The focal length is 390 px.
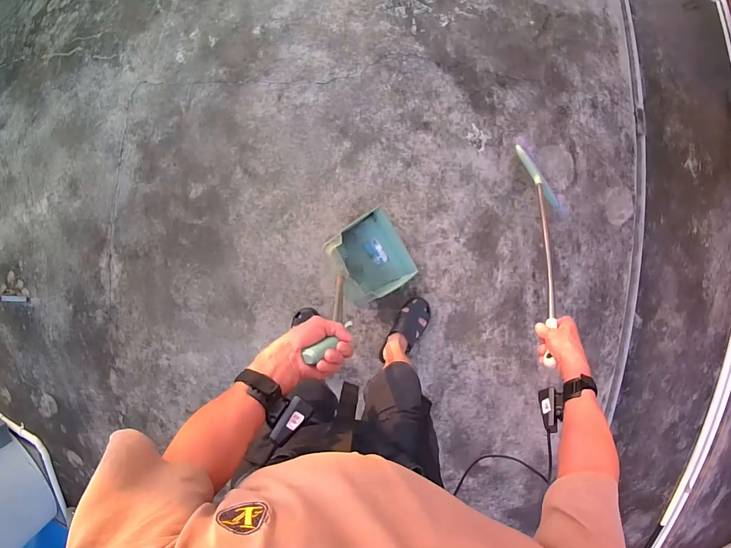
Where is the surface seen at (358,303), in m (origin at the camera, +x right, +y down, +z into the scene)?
(-0.023, 0.094, 1.232)

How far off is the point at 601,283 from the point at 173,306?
1.526 meters

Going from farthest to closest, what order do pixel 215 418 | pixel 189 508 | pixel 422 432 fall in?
pixel 422 432 > pixel 215 418 > pixel 189 508

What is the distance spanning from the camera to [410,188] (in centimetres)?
119.9

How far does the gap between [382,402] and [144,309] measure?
0.996 meters

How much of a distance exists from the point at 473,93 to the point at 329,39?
1.733 feet

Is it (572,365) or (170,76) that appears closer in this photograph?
(572,365)

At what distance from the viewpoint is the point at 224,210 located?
122.1cm

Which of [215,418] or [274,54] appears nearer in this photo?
[215,418]

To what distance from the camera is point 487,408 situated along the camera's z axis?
4.123 ft

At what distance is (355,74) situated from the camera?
3.794 ft

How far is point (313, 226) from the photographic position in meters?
1.225

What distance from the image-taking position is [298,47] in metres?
1.149

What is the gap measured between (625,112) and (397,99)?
880mm

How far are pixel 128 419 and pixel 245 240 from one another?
0.925 meters

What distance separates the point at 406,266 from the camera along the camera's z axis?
122.2 cm

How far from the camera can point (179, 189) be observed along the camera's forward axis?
3.984 ft

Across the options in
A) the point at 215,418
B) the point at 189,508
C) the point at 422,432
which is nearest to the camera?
the point at 189,508

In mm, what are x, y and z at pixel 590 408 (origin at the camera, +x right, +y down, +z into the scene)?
(299, 188, 437)

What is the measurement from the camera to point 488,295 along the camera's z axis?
4.013 feet

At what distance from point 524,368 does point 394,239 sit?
64.4 centimetres

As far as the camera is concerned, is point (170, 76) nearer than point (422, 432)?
No

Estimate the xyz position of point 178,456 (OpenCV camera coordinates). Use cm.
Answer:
(-19.2, 18.8, 33.0)
